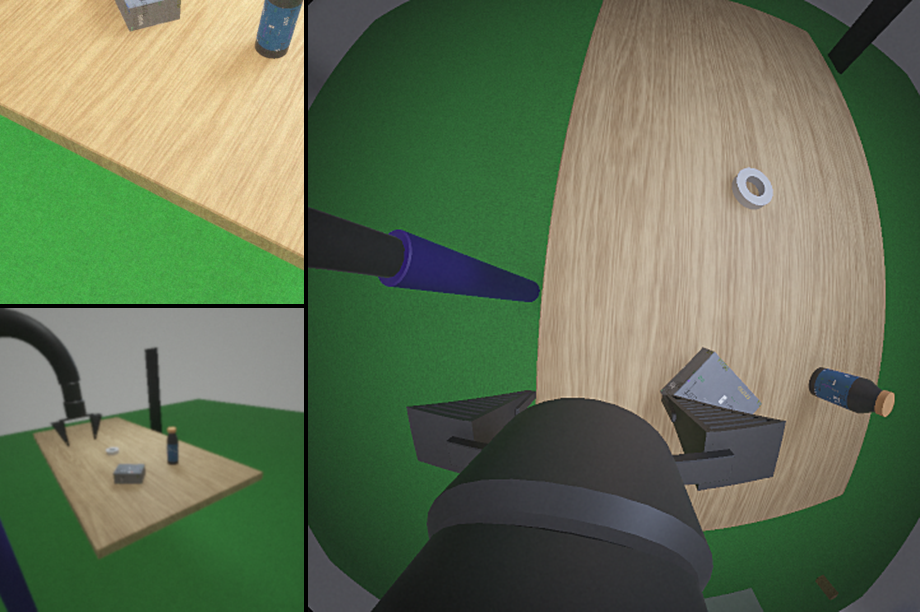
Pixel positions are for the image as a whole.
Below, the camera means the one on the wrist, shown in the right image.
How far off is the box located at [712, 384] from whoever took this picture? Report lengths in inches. Somewhere near 11.1 inches.
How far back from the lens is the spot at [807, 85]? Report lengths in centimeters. It's roughly 33.6 centimeters from the lens.
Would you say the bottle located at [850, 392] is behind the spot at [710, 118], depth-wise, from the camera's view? no
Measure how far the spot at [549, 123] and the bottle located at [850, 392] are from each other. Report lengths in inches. About 56.4 inches.
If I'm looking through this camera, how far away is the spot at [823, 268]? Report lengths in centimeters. Somewhere near 32.7 centimeters.
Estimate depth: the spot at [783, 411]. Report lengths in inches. Depth: 12.7 inches.
